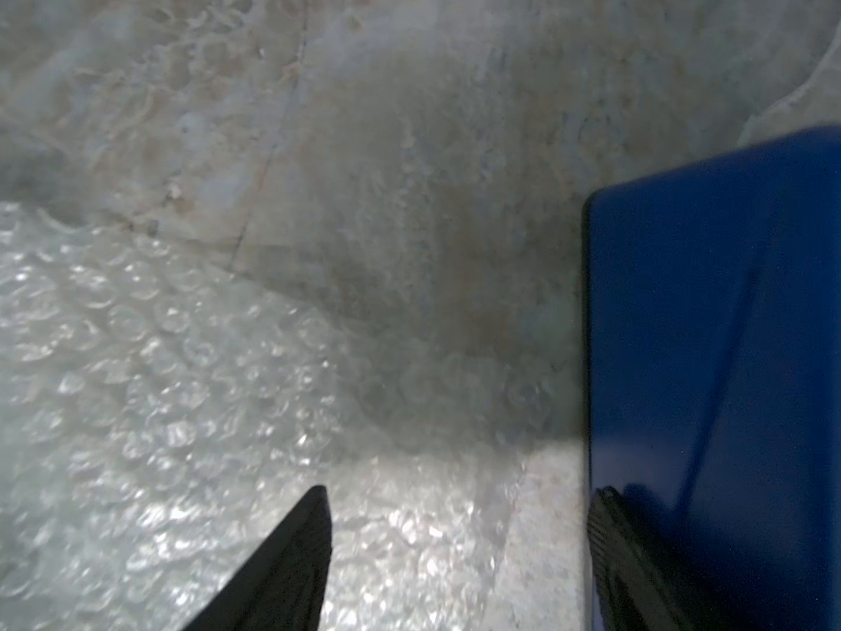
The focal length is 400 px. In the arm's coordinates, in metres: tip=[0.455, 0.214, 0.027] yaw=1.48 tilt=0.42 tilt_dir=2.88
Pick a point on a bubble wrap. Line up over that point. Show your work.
Bubble wrap: pixel (121, 403)
Going straight down, the gripper lands at: (452, 465)
Error right in the image ≈ -0.089 m
Error up in the image ≈ 0.021 m
Image right, in the arm's axes = (cos(yaw), sin(yaw)) = (cos(1.48), sin(1.48)) = (0.091, 0.996)
Image up, in the arm's axes = (-sin(yaw), cos(yaw)) = (-0.996, 0.091)
Move = error right × image right + error up × image up = -0.089 × (0.091, 0.996) + 0.021 × (-0.996, 0.091) = (-0.029, -0.087) m
Goal = tip + move = (0.455, 0.214) + (-0.029, -0.087) = (0.426, 0.127) m
Distance to move = √((-0.029)² + (-0.087)²) = 0.092 m
Lined up already (within 0.02 m)? 0.092 ≥ 0.02, so no
